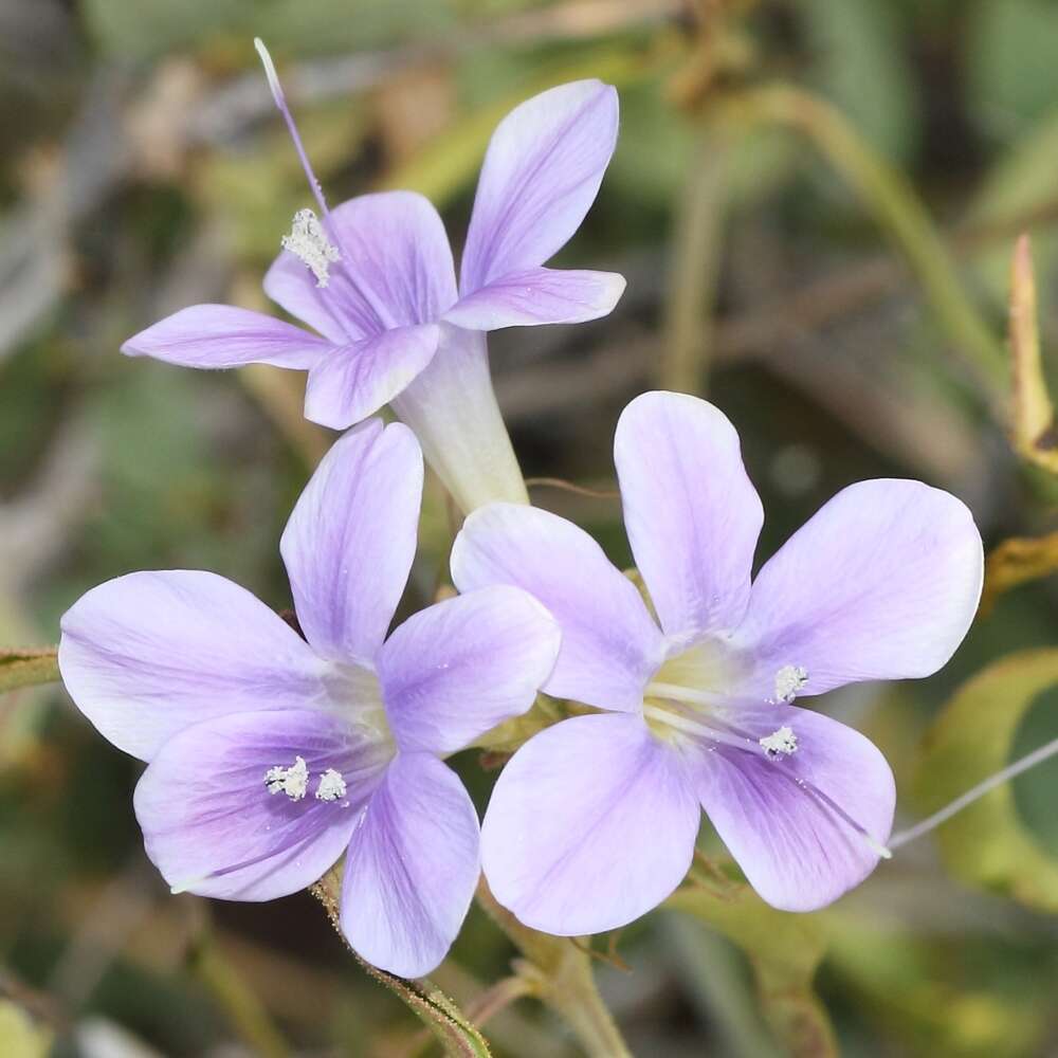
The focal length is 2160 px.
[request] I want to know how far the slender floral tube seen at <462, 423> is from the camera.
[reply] 6.0 inches.
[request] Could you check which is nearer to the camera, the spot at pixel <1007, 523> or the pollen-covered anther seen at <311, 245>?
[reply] The pollen-covered anther seen at <311, 245>.
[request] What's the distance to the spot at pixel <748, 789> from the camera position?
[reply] 5.6 inches.
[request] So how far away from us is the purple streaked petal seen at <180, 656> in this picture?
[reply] 5.5 inches.
